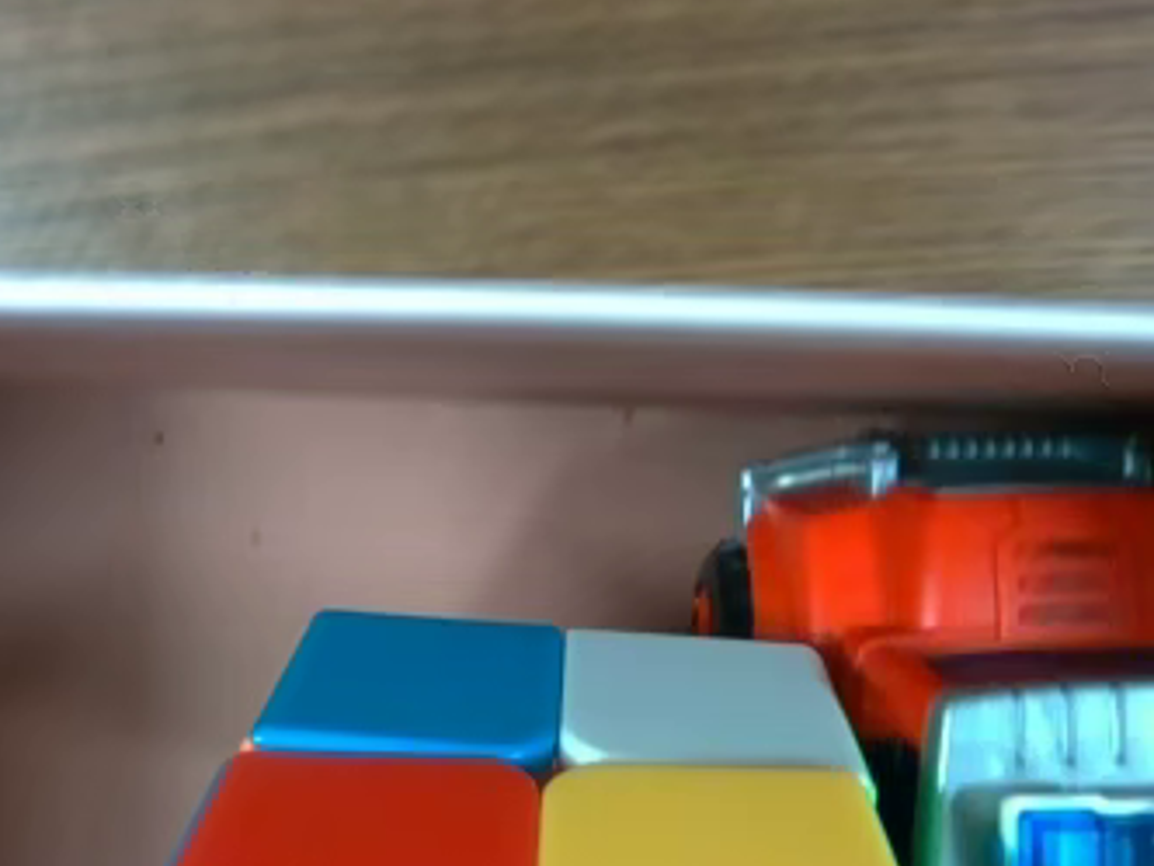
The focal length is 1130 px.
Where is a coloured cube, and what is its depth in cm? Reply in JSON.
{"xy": [401, 686], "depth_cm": 9.7}
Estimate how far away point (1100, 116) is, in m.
0.152
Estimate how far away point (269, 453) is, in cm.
16.0
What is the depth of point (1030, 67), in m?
0.151
